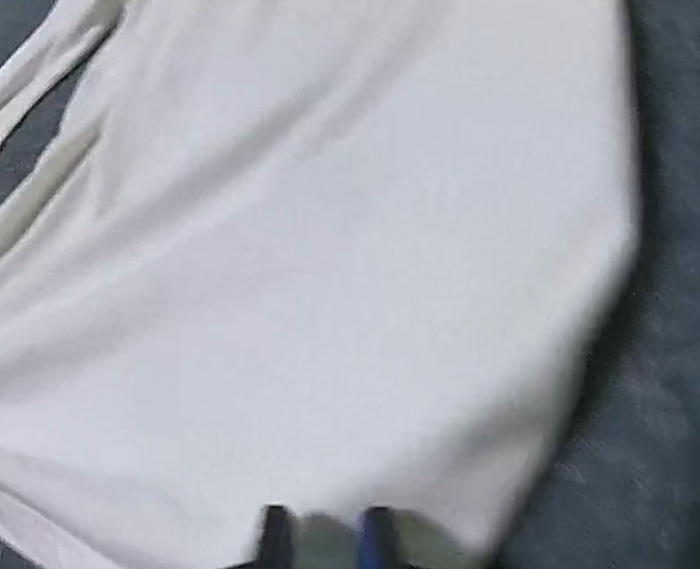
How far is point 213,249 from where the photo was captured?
0.196m

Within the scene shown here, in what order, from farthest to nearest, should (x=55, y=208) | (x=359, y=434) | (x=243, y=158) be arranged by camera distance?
(x=55, y=208)
(x=243, y=158)
(x=359, y=434)

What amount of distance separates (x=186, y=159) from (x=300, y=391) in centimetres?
11.7

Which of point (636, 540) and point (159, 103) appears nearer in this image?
point (636, 540)

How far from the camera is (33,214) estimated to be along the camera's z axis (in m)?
0.263

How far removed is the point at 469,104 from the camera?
16.9 centimetres

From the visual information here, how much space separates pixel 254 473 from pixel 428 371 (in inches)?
2.31

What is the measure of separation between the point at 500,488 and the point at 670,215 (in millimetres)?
83

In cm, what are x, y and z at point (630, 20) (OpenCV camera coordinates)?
(9.5, -9.4, 15.9)

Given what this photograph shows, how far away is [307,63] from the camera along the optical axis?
21.1 centimetres

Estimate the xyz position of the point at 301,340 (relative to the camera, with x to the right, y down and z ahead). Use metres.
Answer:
(-0.014, 0.016, 0.165)

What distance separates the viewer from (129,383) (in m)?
0.191

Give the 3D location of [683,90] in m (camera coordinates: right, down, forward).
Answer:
(0.100, -0.063, 0.140)

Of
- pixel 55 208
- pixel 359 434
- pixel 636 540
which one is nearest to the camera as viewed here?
pixel 636 540

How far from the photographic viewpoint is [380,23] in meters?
0.200

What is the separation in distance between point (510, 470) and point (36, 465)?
7.40 inches

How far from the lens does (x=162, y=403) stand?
181 millimetres

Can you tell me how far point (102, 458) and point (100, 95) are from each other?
21.0 centimetres

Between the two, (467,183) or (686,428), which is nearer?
(686,428)

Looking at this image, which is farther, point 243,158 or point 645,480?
point 243,158

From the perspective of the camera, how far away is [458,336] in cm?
14.0

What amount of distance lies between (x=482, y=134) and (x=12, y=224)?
0.239 m

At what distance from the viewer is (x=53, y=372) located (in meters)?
0.209
